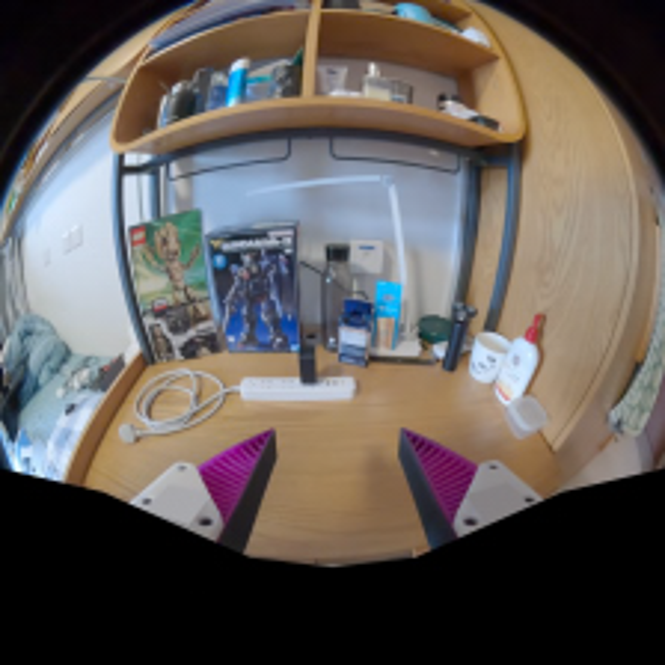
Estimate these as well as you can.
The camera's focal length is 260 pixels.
Query: For this image, determine the depth of the power strip at (295, 387).
Result: Around 19.2 inches
Query: The wooden desk at (328, 437) and pixel (485, 476): which one is nearer to the camera?
Result: Pixel (485, 476)
Query: 10 inches — is pixel (182, 396) closer than that to the camera?
Result: No
Query: How far does the camera sit from pixel (417, 443)?
Result: Around 5.1 inches
Query: Is the camera more than 20 inches away from pixel (381, 532)?
Result: No
